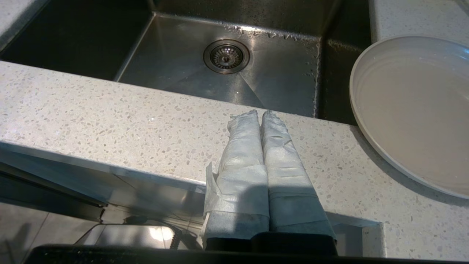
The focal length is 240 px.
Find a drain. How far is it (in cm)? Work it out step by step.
Position in the image: (225, 53)
Edge pixels: (203, 59), (249, 54)
Size in the image = sqrt((249 - 203)^2 + (59 - 54)^2) = 46 px
Actual size: about 11.6 cm
Distance = focal length * actual size / size in the image = 240 * 11.6 / 46 = 60.5 cm
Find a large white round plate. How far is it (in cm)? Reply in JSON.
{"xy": [409, 77], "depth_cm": 28.2}
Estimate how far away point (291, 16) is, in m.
0.590
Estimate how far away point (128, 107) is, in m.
0.269
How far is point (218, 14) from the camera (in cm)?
62.8
